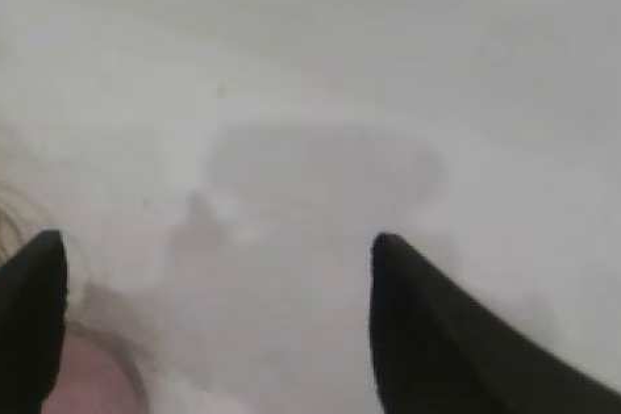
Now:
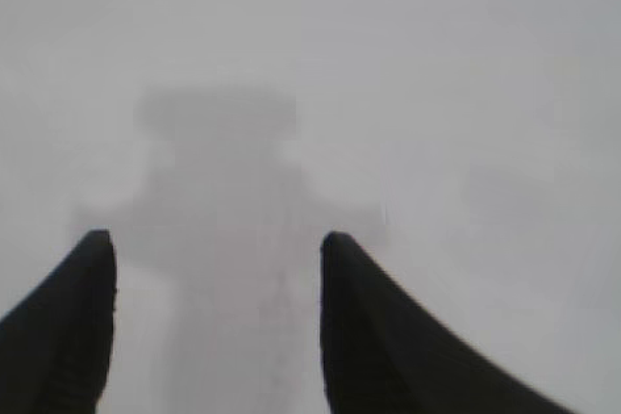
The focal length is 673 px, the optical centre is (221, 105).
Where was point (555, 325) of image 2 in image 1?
out of view
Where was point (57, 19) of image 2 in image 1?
[453, 103]
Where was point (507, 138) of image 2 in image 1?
out of view
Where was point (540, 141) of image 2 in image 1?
out of view
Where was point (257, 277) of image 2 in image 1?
out of view
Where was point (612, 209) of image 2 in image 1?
out of view
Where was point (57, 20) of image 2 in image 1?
[453, 105]
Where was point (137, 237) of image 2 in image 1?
out of view
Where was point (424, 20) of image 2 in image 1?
out of view
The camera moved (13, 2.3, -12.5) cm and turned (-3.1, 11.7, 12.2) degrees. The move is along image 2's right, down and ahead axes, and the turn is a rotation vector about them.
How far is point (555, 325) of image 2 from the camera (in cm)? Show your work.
In image 1: out of view, so can't triangulate
Depth by eye ≈ 38.5 cm
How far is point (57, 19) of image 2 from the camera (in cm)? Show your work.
In image 1: (453, 103)
Lens distortion: small
With the camera's turn undone = (453, 103) rotated by (3.1, -11.7, -12.2) degrees = (300, 35)
Disparity in x = 300 - 57 = 243 px
Pixels from centre = 300 - 221 = 79 px
Depth = (focal length · move right - pixels from centre · move ahead) / disparity = (673 · 13 - 79 · (-12.5)) / 243 = (8749 - (-987.5)) / 243 = 9736.5 / 243 = 40.1 cm
